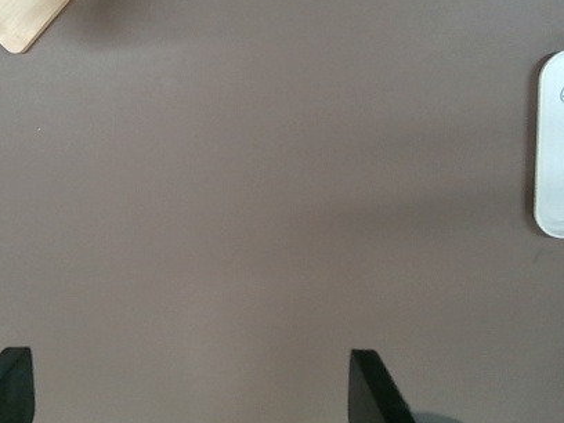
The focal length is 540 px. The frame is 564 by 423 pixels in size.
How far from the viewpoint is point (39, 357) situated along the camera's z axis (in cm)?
68.6

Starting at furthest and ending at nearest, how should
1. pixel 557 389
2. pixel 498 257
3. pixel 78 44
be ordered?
1. pixel 557 389
2. pixel 498 257
3. pixel 78 44

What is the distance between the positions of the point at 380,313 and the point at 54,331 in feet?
1.37

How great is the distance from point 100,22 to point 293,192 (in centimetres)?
30.4

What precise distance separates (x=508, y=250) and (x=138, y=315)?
0.47 m

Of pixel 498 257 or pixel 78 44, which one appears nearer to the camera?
pixel 78 44

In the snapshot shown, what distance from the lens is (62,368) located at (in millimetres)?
692

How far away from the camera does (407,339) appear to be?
70.7 cm

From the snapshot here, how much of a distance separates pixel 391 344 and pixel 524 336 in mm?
165

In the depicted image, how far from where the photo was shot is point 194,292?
67.7 cm

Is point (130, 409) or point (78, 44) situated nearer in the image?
point (78, 44)

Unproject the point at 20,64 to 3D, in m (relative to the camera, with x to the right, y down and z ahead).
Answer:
(-0.311, -0.174, 0.597)

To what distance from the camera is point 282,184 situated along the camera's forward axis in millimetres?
650

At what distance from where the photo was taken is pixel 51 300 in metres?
0.67

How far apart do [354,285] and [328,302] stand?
3.9 cm

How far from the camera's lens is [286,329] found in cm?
69.5

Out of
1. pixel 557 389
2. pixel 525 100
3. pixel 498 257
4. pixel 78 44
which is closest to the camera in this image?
pixel 78 44

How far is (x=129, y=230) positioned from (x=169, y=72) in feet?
0.65

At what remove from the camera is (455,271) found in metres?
0.69

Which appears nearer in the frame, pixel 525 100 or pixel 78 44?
pixel 78 44

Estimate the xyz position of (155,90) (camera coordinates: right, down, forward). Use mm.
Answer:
(-149, -143, 614)

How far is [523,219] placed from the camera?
67.7 centimetres

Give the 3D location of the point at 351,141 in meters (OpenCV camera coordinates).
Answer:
(0.081, -0.083, 0.643)
